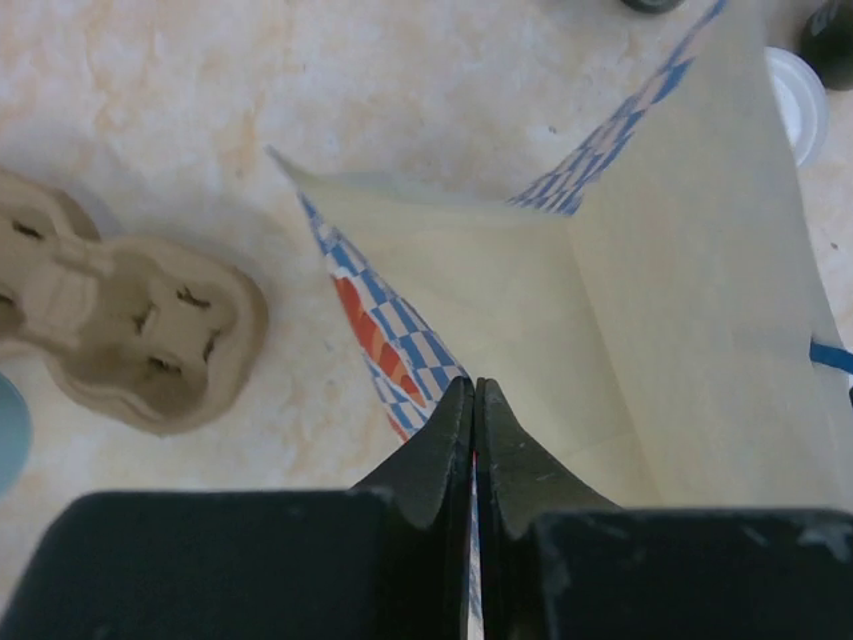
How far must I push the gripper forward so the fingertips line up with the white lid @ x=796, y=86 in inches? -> 11.6
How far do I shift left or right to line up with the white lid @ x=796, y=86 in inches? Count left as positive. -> -8.7
